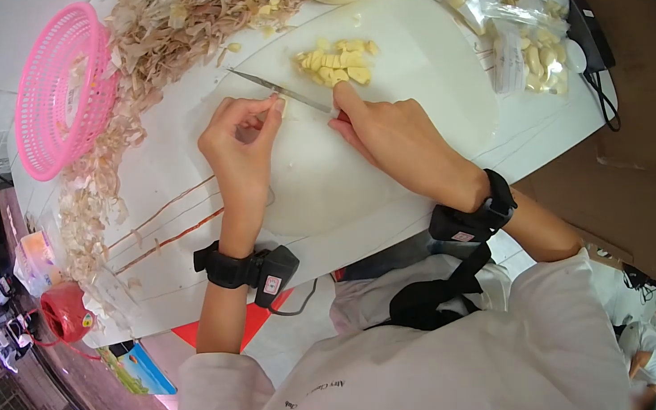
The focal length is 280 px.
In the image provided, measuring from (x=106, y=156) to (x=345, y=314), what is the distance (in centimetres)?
44.9

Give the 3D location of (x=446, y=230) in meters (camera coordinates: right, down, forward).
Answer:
(0.122, 0.025, 0.261)

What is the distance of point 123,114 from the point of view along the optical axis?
0.886 feet

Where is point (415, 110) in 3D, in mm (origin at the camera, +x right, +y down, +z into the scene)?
(76, -81, 219)

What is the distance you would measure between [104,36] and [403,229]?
0.431 m

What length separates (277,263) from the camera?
264mm

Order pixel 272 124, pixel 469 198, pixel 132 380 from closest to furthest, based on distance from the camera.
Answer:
1. pixel 469 198
2. pixel 272 124
3. pixel 132 380

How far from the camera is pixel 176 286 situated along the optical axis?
325 mm

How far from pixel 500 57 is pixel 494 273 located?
1.153ft

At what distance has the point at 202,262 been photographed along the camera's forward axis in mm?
247

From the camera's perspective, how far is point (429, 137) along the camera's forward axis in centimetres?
21.3

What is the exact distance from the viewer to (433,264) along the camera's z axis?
0.413 metres

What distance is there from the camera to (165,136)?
28.5 centimetres

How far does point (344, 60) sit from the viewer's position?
0.246 metres

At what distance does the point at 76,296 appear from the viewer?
0.310 meters

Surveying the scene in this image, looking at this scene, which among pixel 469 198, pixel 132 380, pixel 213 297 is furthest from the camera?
pixel 132 380

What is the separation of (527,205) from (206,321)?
37.8 cm

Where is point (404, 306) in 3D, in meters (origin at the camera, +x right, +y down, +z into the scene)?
(0.103, 0.133, 0.336)

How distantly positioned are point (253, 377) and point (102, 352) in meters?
1.064

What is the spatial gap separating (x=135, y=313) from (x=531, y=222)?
1.774 ft

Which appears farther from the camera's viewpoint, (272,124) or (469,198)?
(272,124)

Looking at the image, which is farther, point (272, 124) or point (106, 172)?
point (106, 172)

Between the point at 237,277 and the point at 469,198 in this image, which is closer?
the point at 469,198
